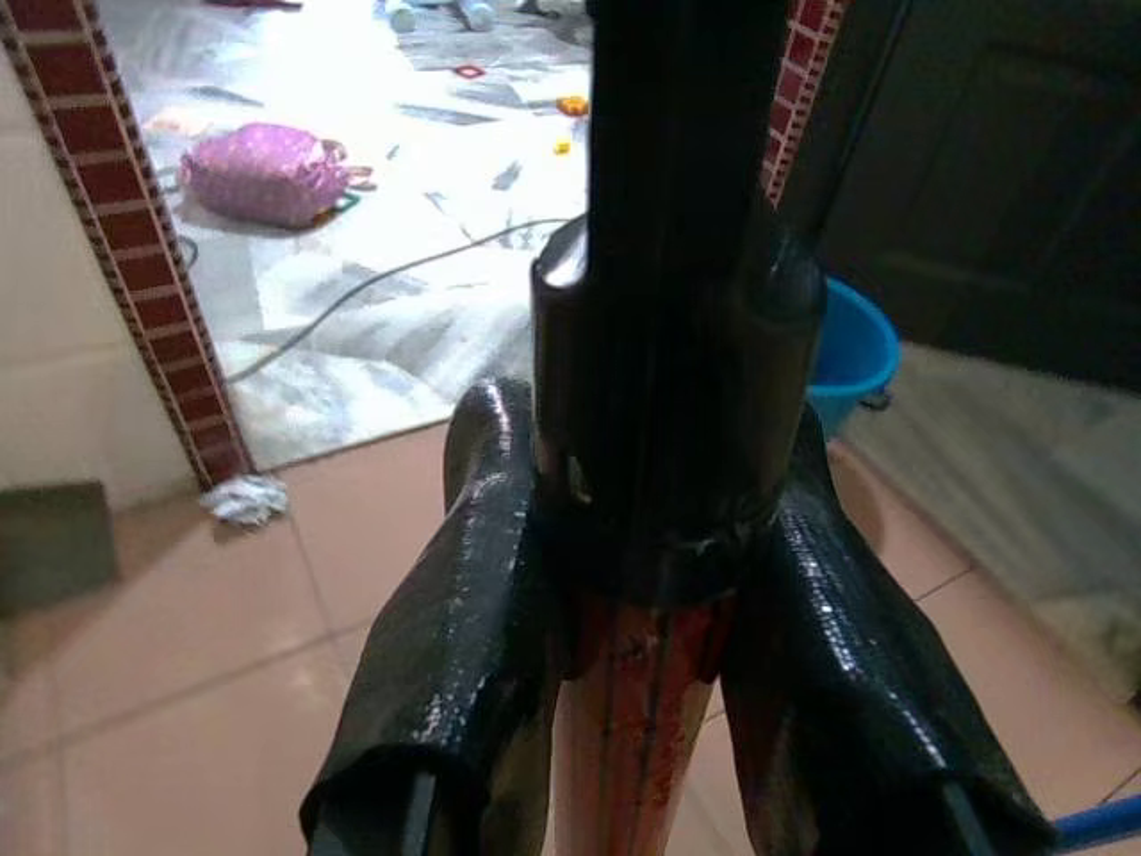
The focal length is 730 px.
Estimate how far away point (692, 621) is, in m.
0.072
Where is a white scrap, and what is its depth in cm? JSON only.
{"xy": [241, 502], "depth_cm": 96.6}
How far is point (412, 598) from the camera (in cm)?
6.4
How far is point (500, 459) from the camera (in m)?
0.080
